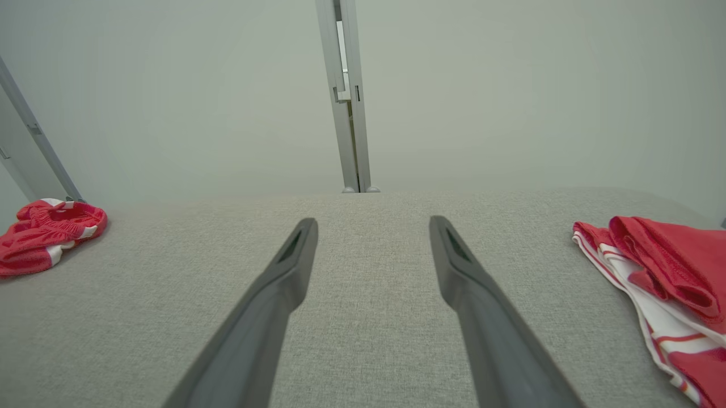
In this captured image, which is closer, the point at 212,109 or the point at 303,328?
the point at 303,328

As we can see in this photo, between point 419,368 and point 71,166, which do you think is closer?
point 419,368

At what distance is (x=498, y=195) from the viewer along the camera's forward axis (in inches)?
16.17

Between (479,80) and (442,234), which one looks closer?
(442,234)

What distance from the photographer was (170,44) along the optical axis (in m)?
0.66

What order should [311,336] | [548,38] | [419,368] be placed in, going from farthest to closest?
[548,38], [311,336], [419,368]

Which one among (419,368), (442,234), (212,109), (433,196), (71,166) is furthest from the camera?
(71,166)

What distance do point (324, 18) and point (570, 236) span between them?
608 mm

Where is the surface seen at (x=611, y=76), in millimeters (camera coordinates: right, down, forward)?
(521, -268, 564)

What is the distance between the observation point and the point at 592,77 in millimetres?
571

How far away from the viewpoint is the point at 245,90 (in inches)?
27.13

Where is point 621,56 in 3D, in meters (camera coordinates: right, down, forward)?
(0.529, -0.302, 0.545)

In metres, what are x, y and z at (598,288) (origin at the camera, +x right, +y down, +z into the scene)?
(0.207, 0.075, 0.240)

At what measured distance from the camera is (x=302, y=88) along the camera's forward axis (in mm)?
669

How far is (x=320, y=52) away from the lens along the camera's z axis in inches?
24.67

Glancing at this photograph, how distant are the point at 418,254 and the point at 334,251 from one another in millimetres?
92

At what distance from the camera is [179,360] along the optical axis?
21.8 cm

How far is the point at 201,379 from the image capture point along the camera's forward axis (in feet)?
0.18

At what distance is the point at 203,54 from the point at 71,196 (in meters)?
0.76

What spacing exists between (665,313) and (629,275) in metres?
0.04

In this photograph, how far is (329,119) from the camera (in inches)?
27.38

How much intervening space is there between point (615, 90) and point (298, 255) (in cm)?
78.4

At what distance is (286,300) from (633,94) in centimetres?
81.9
